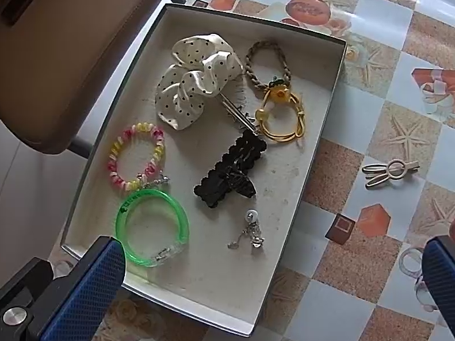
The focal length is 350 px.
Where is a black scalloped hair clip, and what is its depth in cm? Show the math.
Location: (229, 173)
Edges: (210, 207), (265, 144)
Apparent span = √((265 - 210)² + (207 - 144)²) = 84 px
Physical span ≈ 7.9 cm
Depth = focal length · physical span / apparent span = 350 · 7.9 / 84 = 32.9 cm
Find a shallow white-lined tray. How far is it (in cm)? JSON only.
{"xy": [219, 285], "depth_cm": 30.9}
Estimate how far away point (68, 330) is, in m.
0.07
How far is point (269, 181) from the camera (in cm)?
33.3
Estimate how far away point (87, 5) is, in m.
0.58
